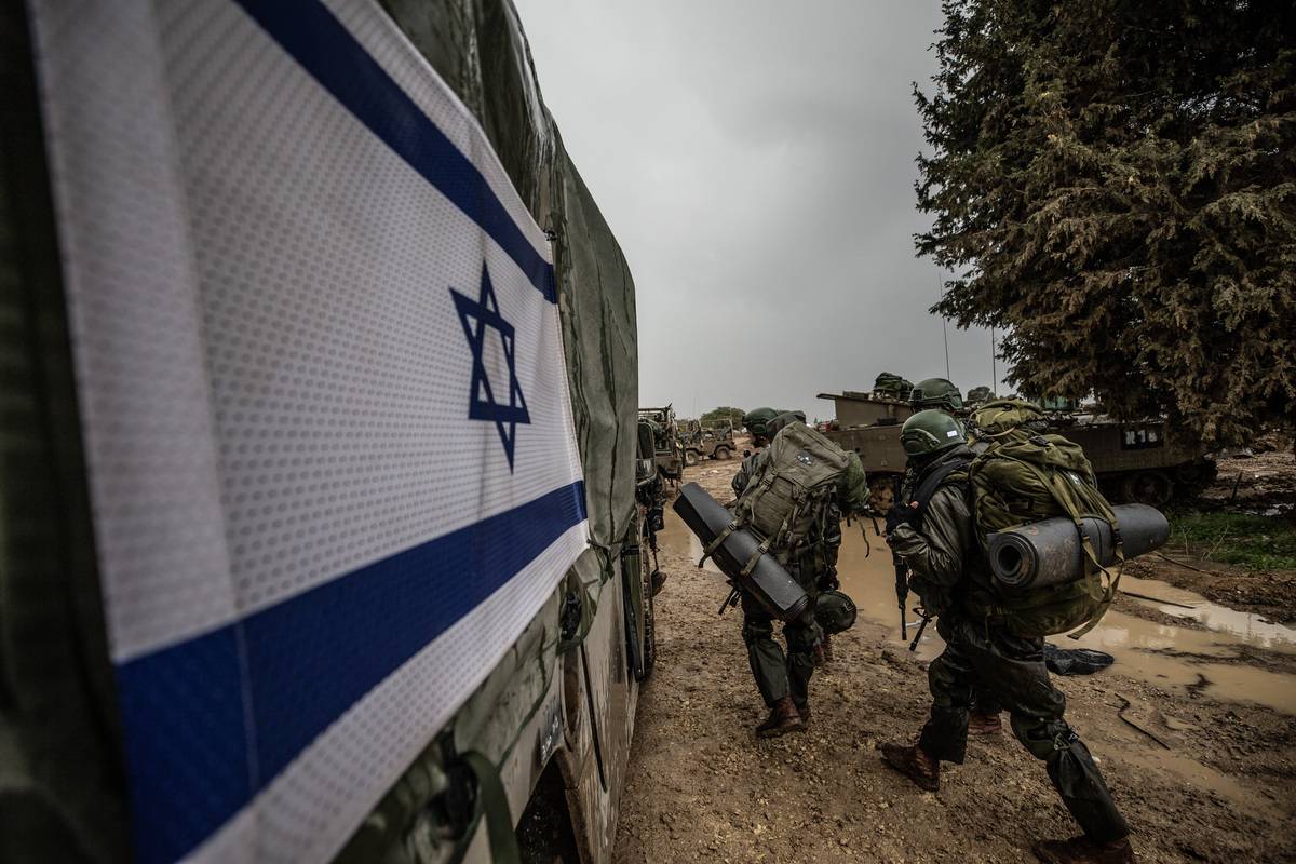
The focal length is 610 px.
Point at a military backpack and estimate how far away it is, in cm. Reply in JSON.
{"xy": [1036, 498], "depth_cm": 193.0}
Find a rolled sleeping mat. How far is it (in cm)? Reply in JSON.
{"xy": [1065, 548], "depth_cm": 180.5}
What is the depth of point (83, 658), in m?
0.588
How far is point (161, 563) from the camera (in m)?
0.600
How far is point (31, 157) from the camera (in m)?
0.584
